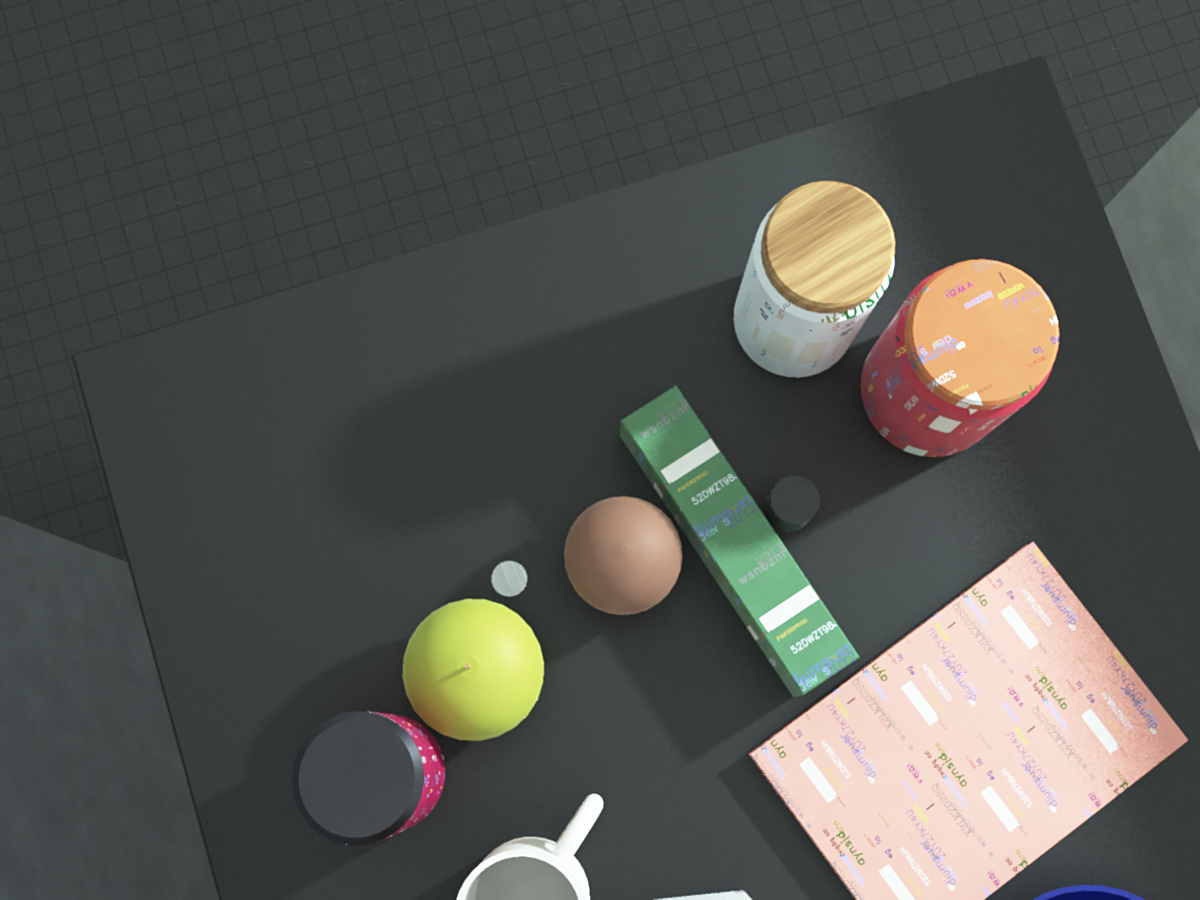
[INFO] depth reading for the jar seen at x=959, y=357: 82.2 cm
[INFO] depth at the surface at x=1083, y=704: 91.6 cm
[INFO] range to the can seen at x=367, y=776: 80.3 cm
[INFO] range to the cylinder seen at x=791, y=503: 91.4 cm
[INFO] the box seen at x=736, y=543 camera depth: 89.9 cm
[INFO] the surface at x=117, y=316 distance to camera: 191.8 cm
[INFO] depth at the surface at x=315, y=485: 95.3 cm
